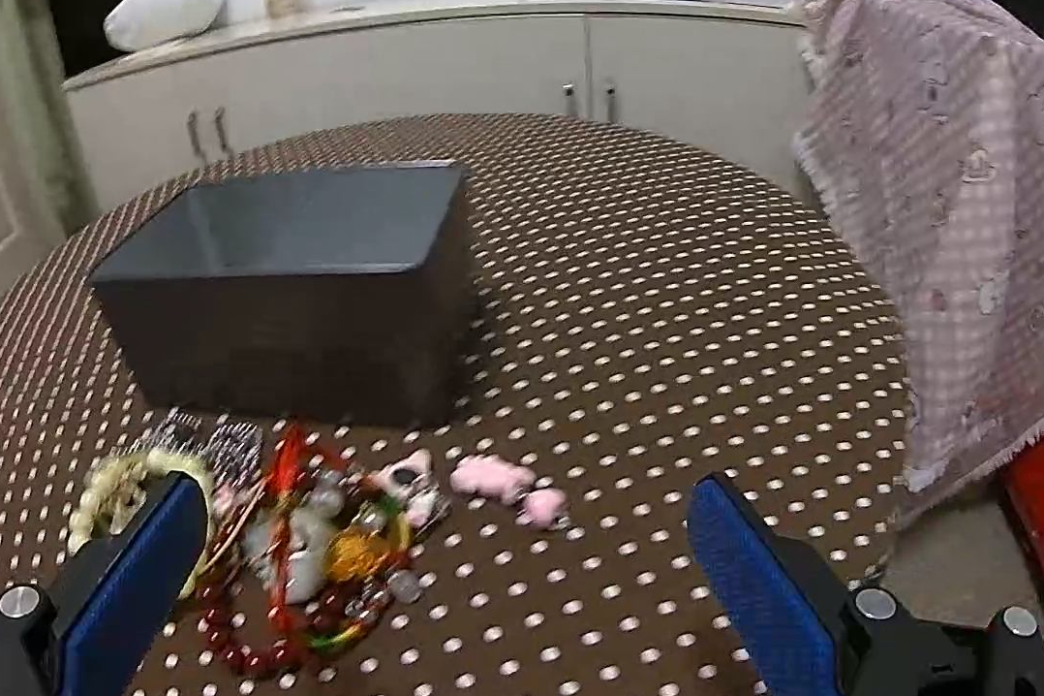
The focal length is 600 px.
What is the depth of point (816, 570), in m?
0.07
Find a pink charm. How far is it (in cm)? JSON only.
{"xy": [491, 477], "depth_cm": 18.7}
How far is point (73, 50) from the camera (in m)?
1.96
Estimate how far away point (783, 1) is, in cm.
87.3
